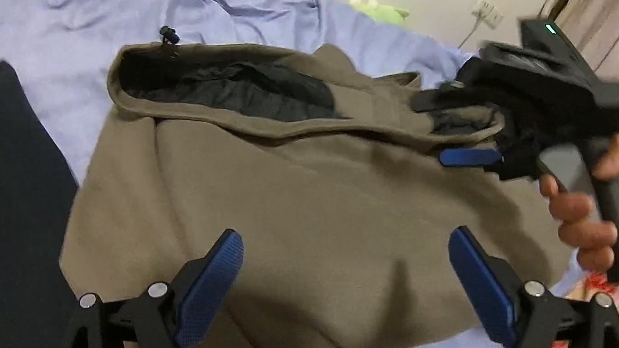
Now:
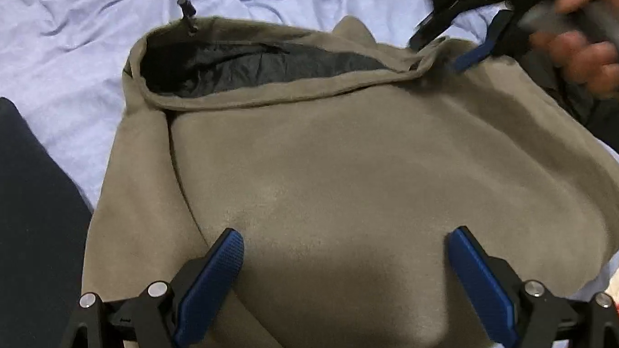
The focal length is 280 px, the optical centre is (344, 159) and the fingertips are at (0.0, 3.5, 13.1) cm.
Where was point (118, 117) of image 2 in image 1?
[109, 105]
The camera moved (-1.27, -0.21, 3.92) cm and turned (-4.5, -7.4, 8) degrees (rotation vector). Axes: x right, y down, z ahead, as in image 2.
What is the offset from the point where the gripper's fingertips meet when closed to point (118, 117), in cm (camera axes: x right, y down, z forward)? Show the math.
Same point in image 1: (109, 105)
Lens distortion: too large to triangulate
Depth ≈ 18.2 cm
Right of the camera ≈ -19.5 cm
Down from the camera ≈ -3.6 cm
Offset = (right, down, depth) − fingertips = (-19.5, -3.6, 18.2) − (0.0, 3.5, 13.1) = (-19.5, -7.1, 5.1) cm
Between the fingers? no
